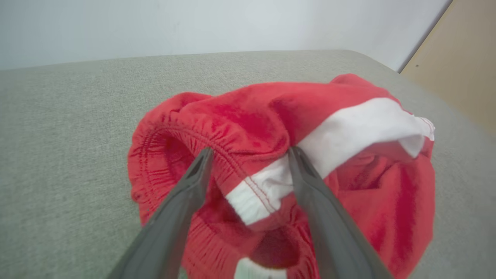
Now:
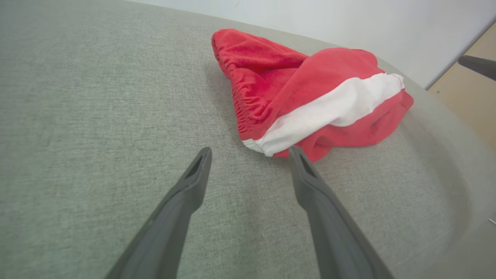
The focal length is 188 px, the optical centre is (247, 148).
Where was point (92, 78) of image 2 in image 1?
out of view
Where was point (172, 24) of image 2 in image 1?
[43, 115]
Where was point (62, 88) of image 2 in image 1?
out of view
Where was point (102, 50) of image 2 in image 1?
out of view
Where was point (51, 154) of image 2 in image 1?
out of view
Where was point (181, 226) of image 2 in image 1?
on the gripper
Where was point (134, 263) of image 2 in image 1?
on the gripper
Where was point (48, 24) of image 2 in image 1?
out of view
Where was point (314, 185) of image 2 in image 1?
on the gripper
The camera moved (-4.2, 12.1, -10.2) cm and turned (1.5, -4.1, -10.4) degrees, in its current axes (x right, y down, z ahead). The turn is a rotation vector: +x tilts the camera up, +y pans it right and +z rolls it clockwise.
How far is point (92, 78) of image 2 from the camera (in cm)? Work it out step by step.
In image 1: out of view, so can't triangulate
Estimated depth ≈ 15.2 cm
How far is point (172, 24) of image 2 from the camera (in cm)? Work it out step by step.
In image 1: (43, 115)
Lens distortion: too large to triangulate
Estimated depth ≈ 25.6 cm
